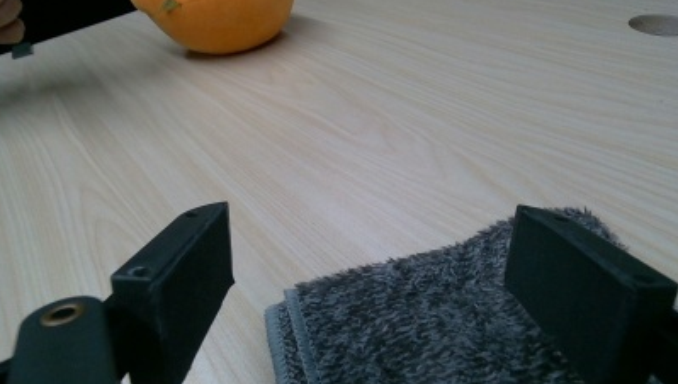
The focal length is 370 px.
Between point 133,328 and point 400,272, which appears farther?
point 400,272

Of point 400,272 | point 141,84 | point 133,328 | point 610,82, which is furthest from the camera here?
point 141,84

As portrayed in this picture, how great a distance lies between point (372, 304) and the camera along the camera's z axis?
14.2 centimetres

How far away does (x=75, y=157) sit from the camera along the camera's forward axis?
271 mm

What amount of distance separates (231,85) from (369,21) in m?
0.177

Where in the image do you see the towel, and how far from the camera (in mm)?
(432,332), 133 mm

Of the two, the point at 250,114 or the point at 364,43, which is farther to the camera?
the point at 364,43

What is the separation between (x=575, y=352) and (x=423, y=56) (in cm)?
30.1

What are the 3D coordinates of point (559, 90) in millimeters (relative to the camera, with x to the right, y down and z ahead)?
(161, -74, 272)

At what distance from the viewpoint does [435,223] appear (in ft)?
0.637

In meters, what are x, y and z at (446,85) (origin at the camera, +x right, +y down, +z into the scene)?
(0.084, -0.083, 0.292)

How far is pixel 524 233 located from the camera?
91 mm

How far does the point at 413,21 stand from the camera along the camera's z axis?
393mm

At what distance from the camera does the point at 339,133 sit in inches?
10.24

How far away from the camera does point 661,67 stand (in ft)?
0.920

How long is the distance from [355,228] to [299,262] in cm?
3.5

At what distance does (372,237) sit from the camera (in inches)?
7.53

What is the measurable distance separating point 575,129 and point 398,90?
12.5cm
